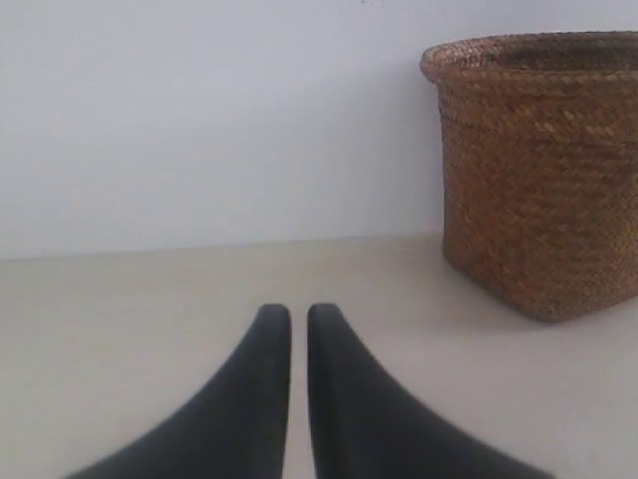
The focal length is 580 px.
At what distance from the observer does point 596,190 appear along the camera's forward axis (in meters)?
0.466

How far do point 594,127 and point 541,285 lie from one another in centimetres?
15.0

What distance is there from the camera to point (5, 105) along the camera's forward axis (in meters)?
0.600

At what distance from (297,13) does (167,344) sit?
14.07 inches

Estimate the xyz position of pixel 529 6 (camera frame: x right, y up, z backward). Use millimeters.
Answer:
(225, 249, -618)

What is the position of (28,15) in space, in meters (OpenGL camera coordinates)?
(-0.293, 0.226, -0.571)

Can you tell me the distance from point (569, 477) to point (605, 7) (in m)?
0.491

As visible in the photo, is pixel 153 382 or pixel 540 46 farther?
pixel 540 46

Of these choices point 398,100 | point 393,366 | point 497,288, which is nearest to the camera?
point 393,366

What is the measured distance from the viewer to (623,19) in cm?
63.1

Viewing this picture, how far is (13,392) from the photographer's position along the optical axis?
46.7cm

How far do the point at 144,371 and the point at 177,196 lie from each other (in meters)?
0.237

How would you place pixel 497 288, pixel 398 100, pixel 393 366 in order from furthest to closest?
1. pixel 398 100
2. pixel 497 288
3. pixel 393 366

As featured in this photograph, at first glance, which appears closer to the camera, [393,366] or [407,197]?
[393,366]

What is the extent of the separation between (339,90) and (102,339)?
13.84 inches

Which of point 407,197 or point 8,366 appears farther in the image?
point 407,197

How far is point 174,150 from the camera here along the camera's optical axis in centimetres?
63.7

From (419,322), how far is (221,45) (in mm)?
348

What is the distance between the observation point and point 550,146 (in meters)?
0.455

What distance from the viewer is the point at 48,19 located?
574 millimetres

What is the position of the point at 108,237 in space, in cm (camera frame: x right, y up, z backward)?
(-24.8, 0.2, -67.6)

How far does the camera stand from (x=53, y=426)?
43.1 centimetres

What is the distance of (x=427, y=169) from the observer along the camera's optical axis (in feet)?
2.219
